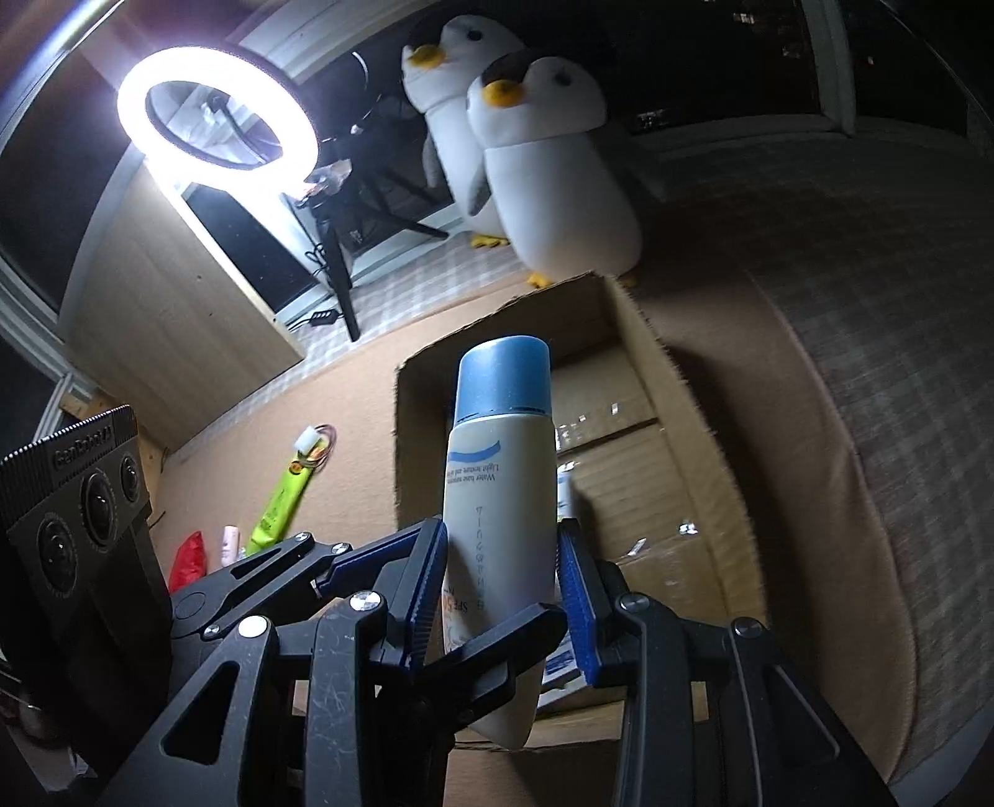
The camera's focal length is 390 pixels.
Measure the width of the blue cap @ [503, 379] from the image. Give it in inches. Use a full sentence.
The span of the blue cap @ [503, 379] from edge to edge is 1.2 in.
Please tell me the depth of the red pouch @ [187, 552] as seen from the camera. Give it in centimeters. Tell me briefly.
The red pouch @ [187, 552] sits 37.0 cm from the camera.
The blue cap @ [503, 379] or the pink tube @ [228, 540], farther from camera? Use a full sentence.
Of the blue cap @ [503, 379] and the pink tube @ [228, 540], the camera is farther from the pink tube.
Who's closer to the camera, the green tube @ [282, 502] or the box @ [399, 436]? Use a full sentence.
Comparing the green tube @ [282, 502] and the box @ [399, 436], the smaller distance from the camera belongs to the box.
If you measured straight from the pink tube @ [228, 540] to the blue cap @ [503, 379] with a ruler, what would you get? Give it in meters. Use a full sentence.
The straight-line distance between the pink tube @ [228, 540] and the blue cap @ [503, 379] is 0.448 m.
